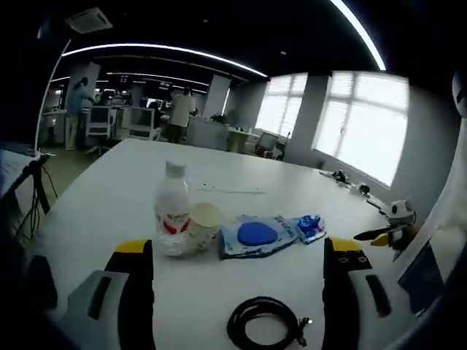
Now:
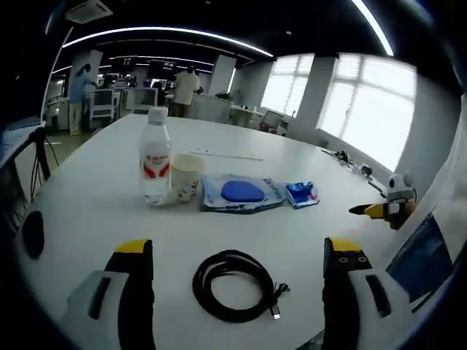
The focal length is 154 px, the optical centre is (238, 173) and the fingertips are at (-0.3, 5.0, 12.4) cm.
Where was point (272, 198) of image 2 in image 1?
[285, 237]
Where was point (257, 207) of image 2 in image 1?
[274, 249]
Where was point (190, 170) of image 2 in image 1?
[212, 226]
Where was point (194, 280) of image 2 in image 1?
[228, 324]
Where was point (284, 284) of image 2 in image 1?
[305, 317]
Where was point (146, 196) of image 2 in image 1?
[163, 245]
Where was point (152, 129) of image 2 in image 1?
[170, 182]
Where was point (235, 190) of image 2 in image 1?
[250, 233]
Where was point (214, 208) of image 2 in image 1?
[234, 255]
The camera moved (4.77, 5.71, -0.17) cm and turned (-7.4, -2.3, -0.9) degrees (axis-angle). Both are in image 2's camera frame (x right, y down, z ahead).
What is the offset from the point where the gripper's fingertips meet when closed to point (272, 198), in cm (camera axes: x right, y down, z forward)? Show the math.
In image 1: (285, 237)
Lens distortion: too large to triangulate
Depth by eye ≈ 37.6 cm
Right of the camera ≈ 8.5 cm
Down from the camera ≈ 6.4 cm
From the fingertips = (right, down, depth) - fingertips = (8.5, 6.4, 37.6) - (-0.3, 5.0, 12.4) = (8.8, 1.4, 25.2) cm
Between the fingers? no
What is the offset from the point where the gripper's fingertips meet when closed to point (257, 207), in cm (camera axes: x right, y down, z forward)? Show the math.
In image 1: (274, 249)
Lens distortion: too large to triangulate
Depth by eye ≈ 33.2 cm
Right of the camera ≈ 4.3 cm
Down from the camera ≈ 7.5 cm
From the fingertips = (right, down, depth) - fingertips = (4.3, 7.5, 33.2) - (-0.3, 5.0, 12.4) = (4.6, 2.5, 20.8) cm
Between the fingers? no
